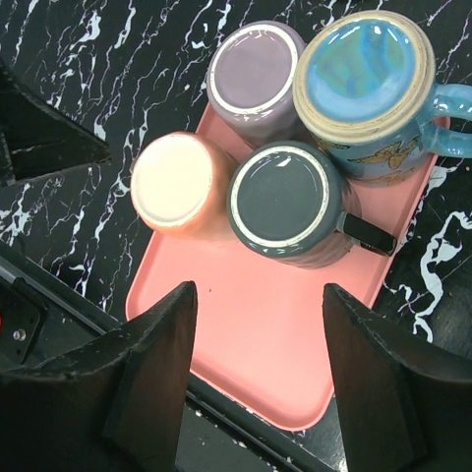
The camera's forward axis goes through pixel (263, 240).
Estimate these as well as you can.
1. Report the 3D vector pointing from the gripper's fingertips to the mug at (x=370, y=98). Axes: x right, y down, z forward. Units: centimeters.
(6.2, -10.0, 6.9)
